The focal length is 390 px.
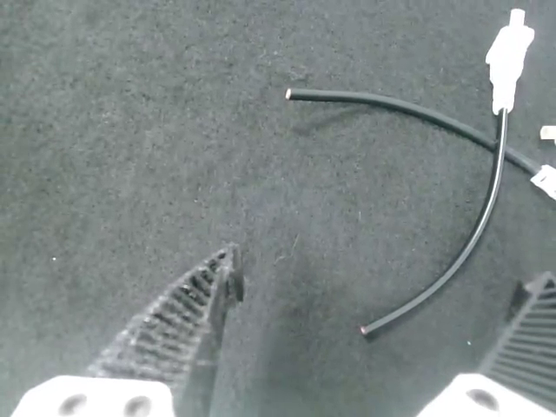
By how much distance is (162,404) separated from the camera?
66 mm

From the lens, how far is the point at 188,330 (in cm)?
9.3

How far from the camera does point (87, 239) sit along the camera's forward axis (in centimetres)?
16.1

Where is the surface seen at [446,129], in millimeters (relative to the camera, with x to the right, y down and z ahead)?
(85, -36, 194)

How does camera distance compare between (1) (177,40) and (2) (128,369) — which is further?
(1) (177,40)

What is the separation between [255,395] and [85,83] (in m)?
0.153

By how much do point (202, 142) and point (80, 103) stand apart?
57 millimetres

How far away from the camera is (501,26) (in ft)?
0.711

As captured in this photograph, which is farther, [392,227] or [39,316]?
[392,227]

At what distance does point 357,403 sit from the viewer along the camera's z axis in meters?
0.154

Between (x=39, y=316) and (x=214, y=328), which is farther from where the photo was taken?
(x=39, y=316)

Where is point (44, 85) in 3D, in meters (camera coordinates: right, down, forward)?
(-0.103, -0.053, 0.178)

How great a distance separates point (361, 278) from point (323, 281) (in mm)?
17

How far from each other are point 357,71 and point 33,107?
0.152 meters

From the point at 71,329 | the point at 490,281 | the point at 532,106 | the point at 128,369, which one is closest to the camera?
the point at 128,369

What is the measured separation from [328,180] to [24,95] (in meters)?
0.141

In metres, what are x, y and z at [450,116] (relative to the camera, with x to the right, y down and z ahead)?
(0.088, -0.043, 0.196)

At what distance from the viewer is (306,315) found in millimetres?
162

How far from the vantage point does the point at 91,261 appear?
6.25 inches

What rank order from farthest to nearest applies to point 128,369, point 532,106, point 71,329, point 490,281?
point 532,106 → point 490,281 → point 71,329 → point 128,369

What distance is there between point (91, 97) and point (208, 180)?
66 mm

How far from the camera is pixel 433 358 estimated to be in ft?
0.533

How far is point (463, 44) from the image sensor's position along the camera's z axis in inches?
8.28
